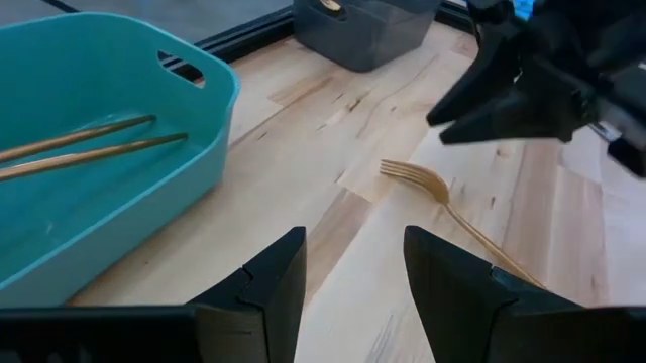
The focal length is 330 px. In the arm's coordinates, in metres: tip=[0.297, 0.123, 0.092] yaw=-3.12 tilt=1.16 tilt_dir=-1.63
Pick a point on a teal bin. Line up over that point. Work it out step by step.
Teal bin: pixel (101, 202)
Spot straight below the gripper: (313, 347)
Gap right in the image ≈ -0.145 m
Gap up in the image ≈ 0.082 m
Image right, in the arm's axes = (cos(yaw), sin(yaw)) = (cos(-3.12), sin(-3.12)) = (-1.000, -0.022)
Image up, in the arm's axes = (-sin(yaw), cos(yaw)) = (0.022, -1.000)
Move = gap right * image right + gap up * image up = -0.145 * (-1.000, -0.022) + 0.082 * (0.022, -1.000) = (0.147, -0.079) m
Target = tip + move = (0.297, 0.123) + (0.147, -0.079) = (0.444, 0.044) m
Length of the move = sqrt(0.147^2 + (-0.079)^2) = 0.167 m
Lined up to begin with (within 0.02 m)? 0.167 >= 0.02, so no
